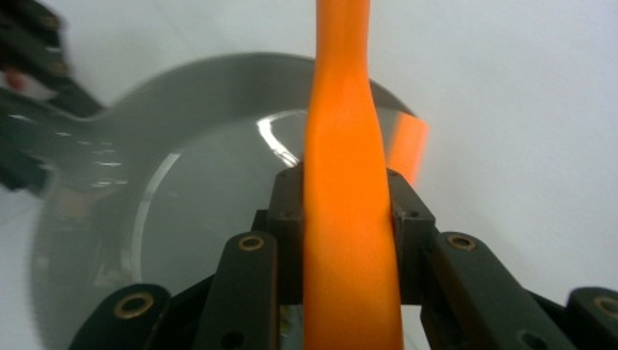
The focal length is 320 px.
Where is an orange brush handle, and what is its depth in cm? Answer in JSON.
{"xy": [353, 309], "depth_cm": 7.1}
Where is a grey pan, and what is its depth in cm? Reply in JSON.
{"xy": [166, 165], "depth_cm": 18.3}
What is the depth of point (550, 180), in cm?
15.8
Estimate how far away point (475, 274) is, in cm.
6.0
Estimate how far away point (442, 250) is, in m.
0.068
